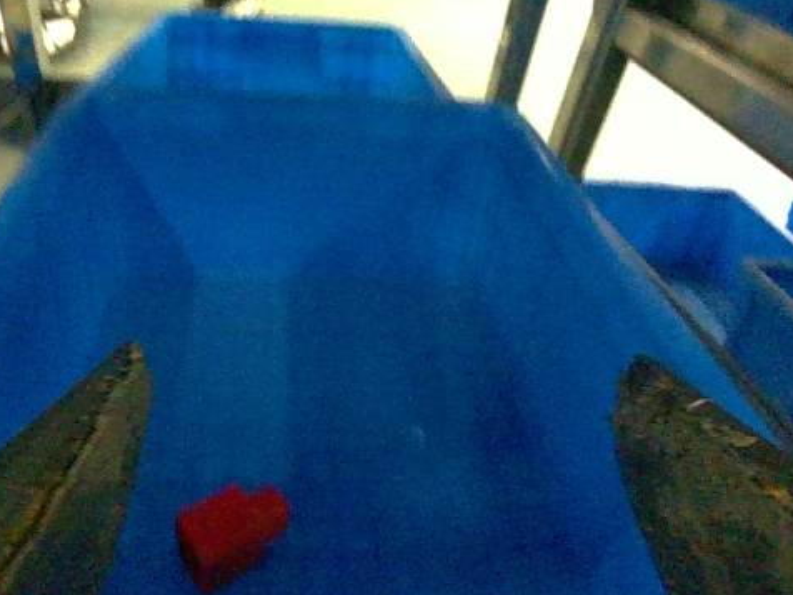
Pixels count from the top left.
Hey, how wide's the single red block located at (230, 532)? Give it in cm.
The physical width of the single red block located at (230, 532) comes out to 5.8 cm.

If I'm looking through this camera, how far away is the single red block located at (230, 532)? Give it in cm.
The camera is separated from the single red block located at (230, 532) by 33.4 cm.

